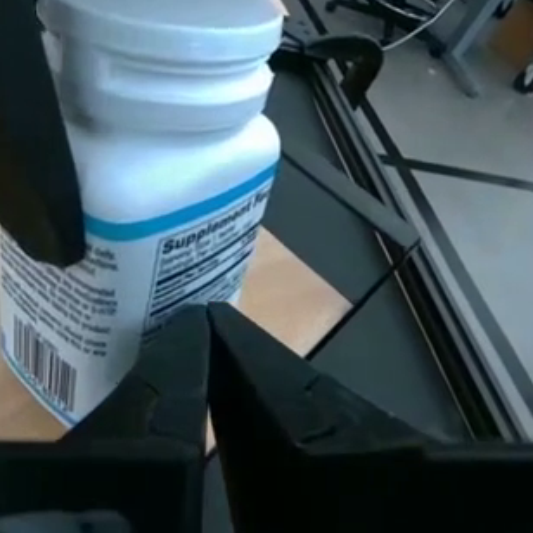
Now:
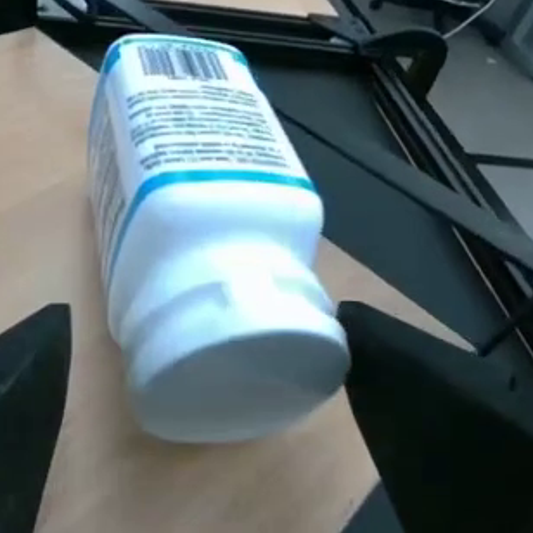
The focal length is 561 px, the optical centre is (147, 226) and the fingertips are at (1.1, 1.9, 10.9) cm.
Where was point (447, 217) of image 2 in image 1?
[368, 221]
